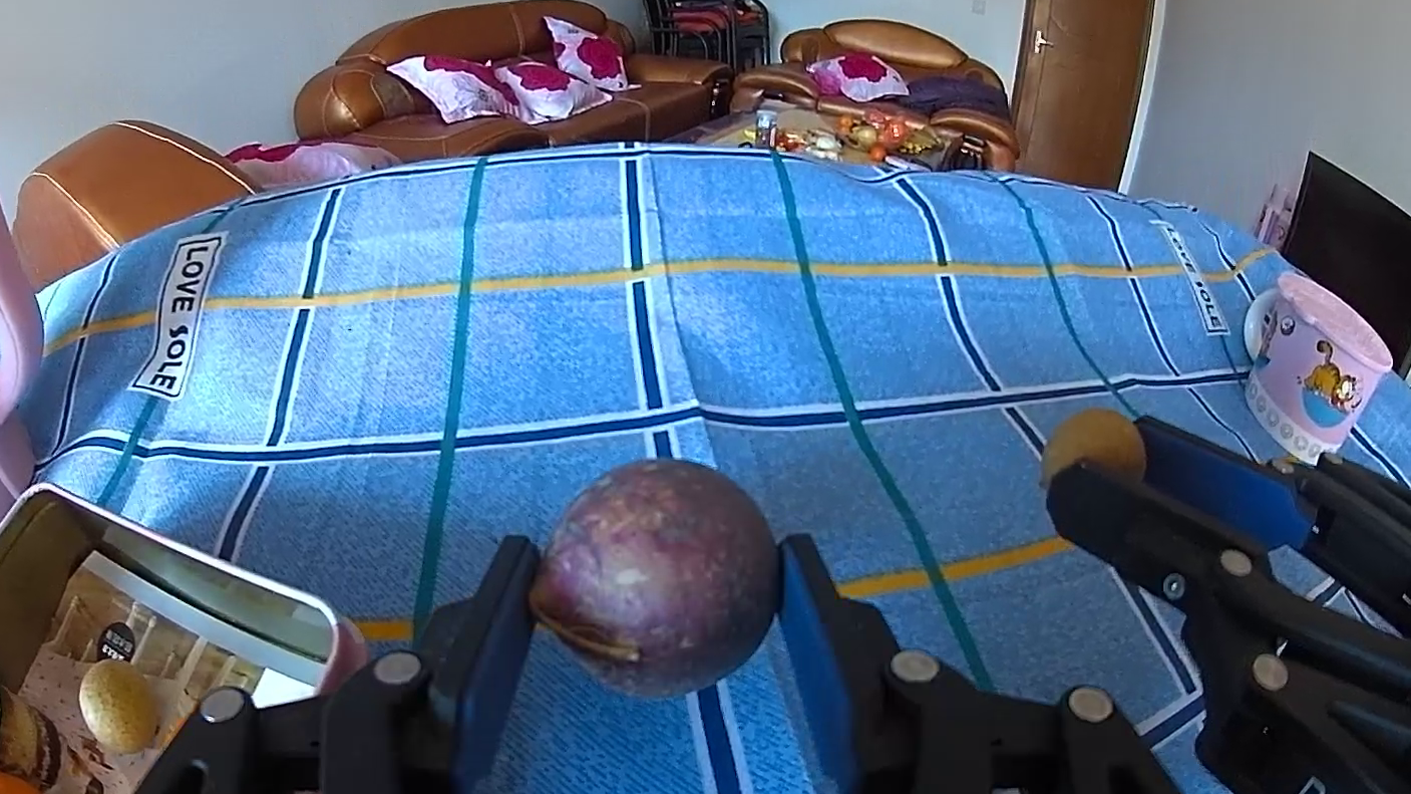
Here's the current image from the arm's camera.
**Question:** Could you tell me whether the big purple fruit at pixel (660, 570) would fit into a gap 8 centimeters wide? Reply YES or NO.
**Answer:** YES

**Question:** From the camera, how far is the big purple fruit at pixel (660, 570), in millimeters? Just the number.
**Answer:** 100

